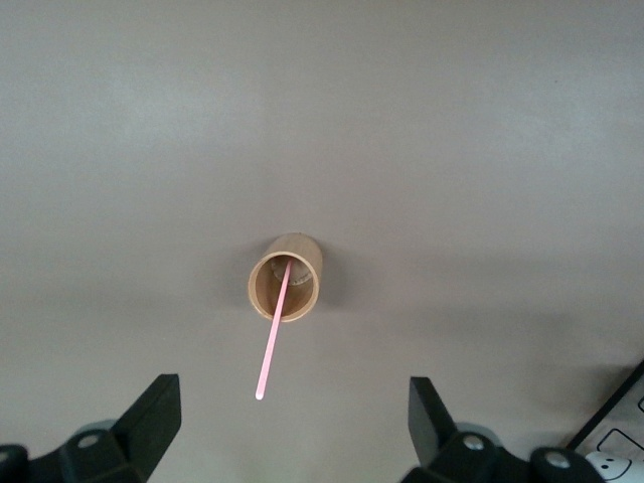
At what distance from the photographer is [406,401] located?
1.946ft

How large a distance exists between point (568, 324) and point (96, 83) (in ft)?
2.42

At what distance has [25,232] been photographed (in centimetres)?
55.9

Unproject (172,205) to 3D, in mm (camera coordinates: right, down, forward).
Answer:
(-213, -52, 544)

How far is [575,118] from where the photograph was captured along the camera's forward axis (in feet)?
1.65

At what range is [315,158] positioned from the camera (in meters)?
0.53

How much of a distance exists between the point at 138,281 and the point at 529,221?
0.56m

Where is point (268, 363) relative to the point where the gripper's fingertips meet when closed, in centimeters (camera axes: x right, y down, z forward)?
(-4.5, 6.1, 22.5)

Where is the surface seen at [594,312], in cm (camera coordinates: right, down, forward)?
(38.8, 10.0, 55.5)

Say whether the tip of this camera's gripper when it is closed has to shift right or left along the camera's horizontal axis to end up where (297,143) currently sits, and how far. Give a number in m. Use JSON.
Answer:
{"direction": "left", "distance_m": 0.026}

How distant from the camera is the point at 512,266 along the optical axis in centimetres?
54.5

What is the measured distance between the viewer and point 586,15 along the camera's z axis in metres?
0.48

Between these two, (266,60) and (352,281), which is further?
(352,281)

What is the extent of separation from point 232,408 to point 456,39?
61.3 cm

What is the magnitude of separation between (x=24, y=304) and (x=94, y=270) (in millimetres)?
127

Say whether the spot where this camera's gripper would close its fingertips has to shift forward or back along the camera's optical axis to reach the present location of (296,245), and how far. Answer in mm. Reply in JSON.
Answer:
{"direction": "forward", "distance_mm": 309}

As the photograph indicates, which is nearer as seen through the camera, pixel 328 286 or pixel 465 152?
pixel 465 152

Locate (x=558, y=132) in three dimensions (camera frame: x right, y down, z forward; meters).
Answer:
(0.308, -0.146, 0.508)

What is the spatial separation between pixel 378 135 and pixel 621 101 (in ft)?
1.03

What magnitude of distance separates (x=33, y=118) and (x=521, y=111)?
655mm

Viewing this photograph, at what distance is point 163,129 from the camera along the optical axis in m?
0.52

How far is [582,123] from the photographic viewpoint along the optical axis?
505 millimetres

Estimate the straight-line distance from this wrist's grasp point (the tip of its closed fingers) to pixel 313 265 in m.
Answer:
0.29

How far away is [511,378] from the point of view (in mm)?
580
